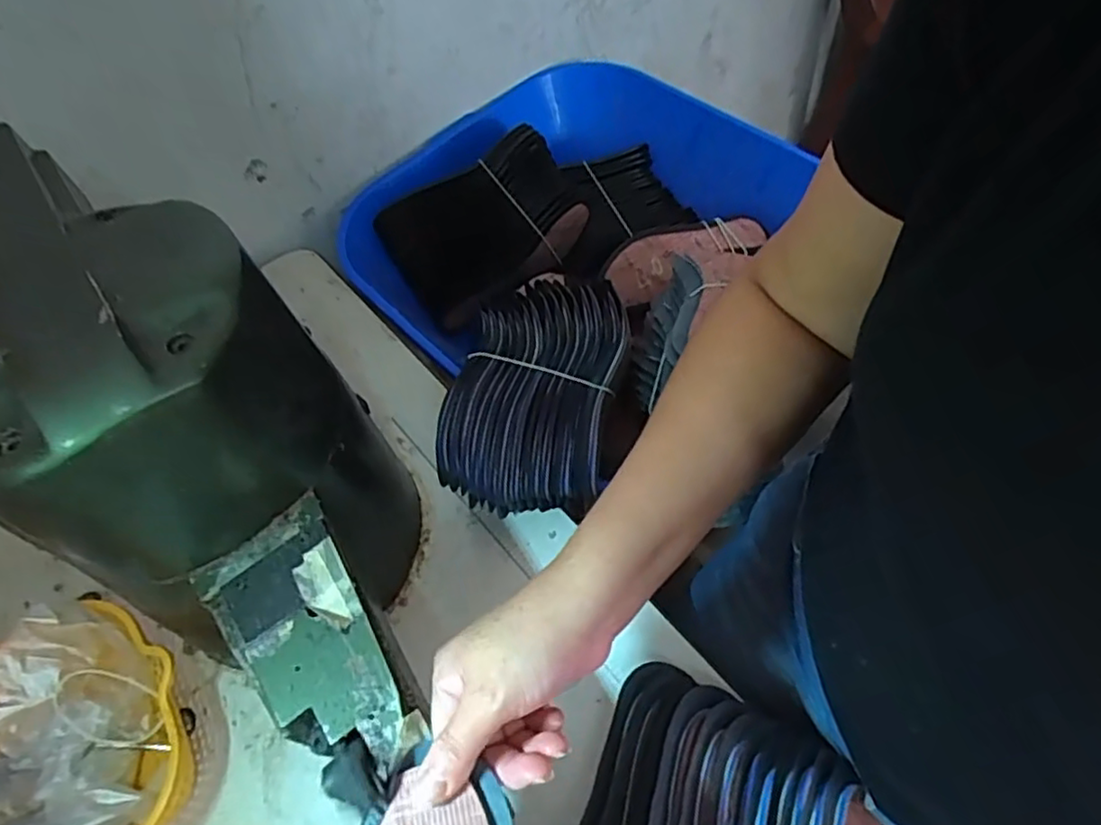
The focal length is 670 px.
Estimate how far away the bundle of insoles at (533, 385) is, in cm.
63.0
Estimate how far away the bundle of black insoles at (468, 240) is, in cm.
84.3
